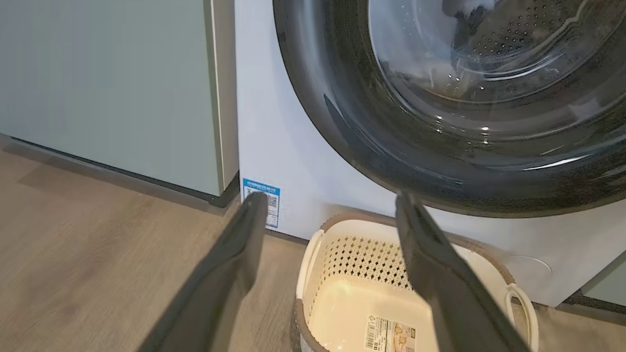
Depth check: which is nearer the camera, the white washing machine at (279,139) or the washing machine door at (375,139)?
washing machine door
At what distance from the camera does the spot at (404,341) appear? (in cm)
54.2
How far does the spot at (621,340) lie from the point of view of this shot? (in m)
0.579
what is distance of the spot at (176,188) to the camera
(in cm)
67.6
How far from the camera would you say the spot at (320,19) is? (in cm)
34.2
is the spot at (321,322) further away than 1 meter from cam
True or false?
false
